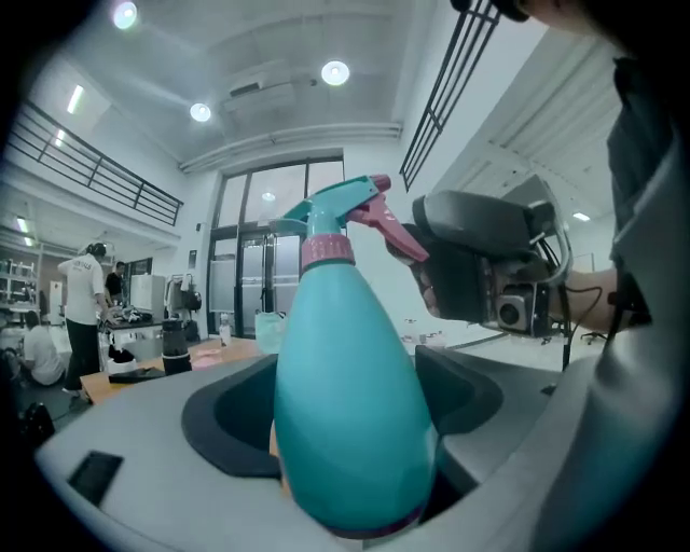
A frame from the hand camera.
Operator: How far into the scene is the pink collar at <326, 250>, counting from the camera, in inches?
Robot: 3.9 inches
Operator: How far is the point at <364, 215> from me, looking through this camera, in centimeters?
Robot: 15.3 centimeters
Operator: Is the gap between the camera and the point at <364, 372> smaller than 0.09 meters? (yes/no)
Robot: Yes
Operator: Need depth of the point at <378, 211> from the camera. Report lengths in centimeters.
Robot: 14.9 centimeters
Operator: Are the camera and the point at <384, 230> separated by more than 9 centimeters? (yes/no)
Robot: Yes
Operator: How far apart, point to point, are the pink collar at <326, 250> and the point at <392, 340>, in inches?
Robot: 2.5 inches
